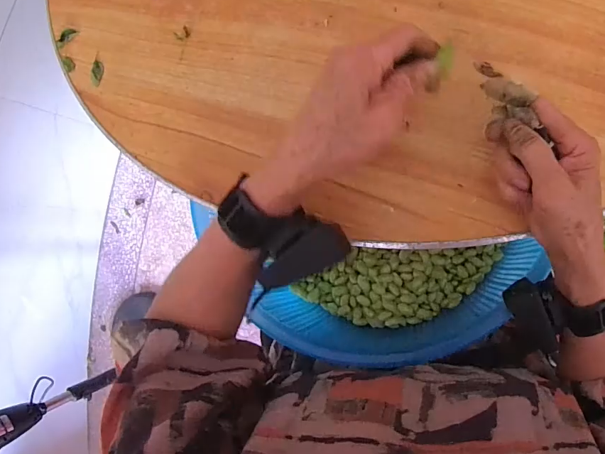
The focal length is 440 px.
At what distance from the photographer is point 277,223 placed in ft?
0.985

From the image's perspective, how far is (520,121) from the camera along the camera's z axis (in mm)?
264

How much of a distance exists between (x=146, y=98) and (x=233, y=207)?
0.214m

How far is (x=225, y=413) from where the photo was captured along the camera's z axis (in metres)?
0.339

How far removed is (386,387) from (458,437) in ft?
0.239

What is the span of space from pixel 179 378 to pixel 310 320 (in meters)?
0.176

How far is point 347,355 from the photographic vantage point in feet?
1.295

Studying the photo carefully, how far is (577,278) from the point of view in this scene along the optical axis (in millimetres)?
279

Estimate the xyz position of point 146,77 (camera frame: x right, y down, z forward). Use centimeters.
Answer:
(-17.4, -14.7, 42.5)

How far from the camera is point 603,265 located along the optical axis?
268 mm

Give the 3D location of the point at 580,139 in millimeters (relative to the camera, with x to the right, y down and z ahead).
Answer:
(187, -56, 248)

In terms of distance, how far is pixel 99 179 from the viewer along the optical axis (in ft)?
4.084

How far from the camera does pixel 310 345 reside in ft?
1.340

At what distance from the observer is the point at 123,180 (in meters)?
1.351

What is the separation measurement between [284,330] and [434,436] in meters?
0.185

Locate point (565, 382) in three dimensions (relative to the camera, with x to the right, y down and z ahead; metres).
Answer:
(0.230, 0.155, 0.333)
